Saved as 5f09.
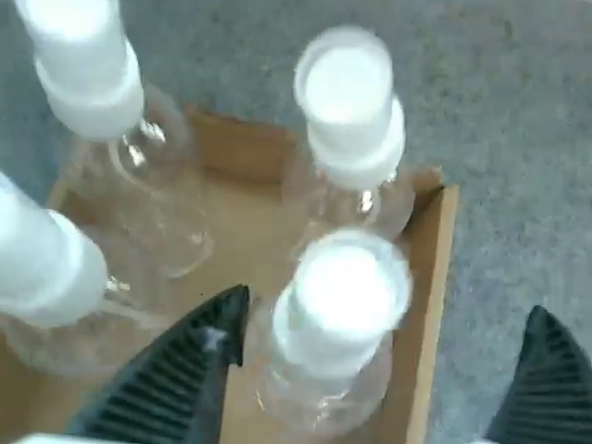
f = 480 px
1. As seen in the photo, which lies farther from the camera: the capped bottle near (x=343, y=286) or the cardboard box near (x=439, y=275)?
cardboard box
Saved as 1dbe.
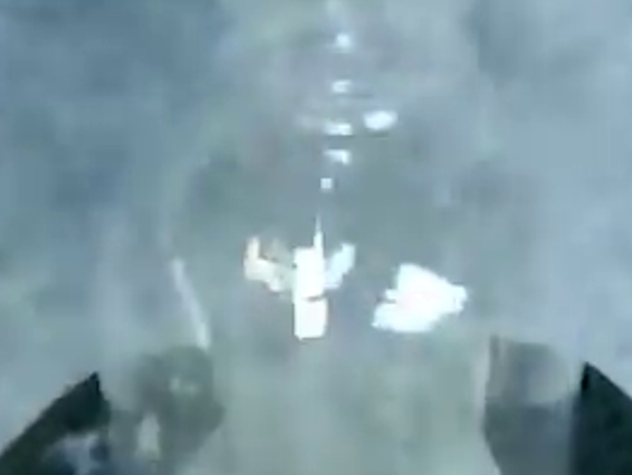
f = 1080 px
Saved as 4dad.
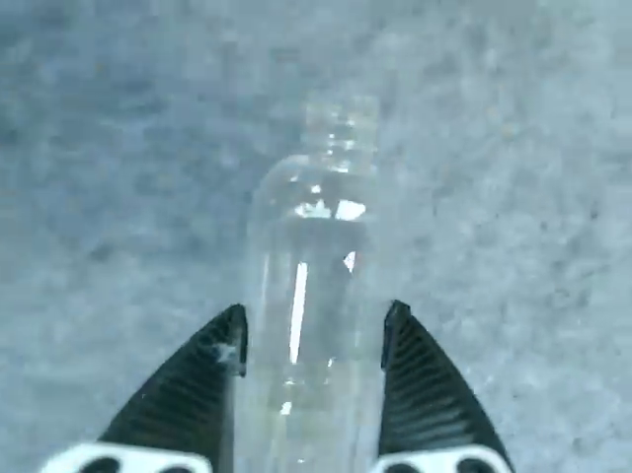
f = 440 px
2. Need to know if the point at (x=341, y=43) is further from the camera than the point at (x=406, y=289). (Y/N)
N.
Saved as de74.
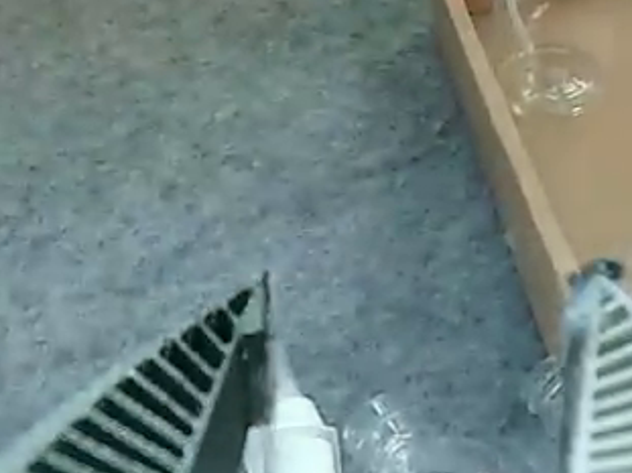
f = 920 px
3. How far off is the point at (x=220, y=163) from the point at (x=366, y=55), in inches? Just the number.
2.7
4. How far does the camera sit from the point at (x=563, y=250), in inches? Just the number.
8.8
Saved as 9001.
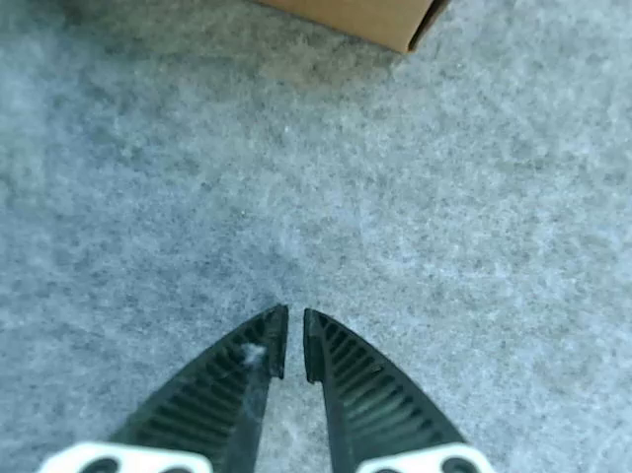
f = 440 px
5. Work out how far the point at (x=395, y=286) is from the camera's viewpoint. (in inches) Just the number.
5.4
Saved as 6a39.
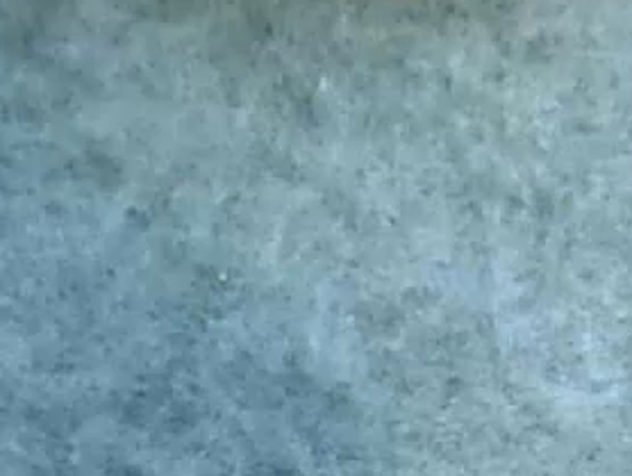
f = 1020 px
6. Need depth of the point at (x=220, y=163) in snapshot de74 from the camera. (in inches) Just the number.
12.1
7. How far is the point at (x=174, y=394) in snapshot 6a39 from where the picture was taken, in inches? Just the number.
5.2
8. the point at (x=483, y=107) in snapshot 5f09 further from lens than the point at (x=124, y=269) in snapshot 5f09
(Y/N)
Y.
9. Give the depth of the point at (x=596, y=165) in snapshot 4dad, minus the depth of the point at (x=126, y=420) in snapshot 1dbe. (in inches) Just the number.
1.2
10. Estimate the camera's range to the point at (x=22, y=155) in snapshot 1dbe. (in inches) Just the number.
4.9
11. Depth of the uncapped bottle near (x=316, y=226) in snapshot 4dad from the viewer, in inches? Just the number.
5.3
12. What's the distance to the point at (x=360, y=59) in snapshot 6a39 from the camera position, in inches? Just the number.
5.6
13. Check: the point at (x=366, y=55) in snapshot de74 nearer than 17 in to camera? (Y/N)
Y.
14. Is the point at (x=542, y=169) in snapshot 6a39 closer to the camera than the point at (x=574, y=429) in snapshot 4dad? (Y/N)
Y.
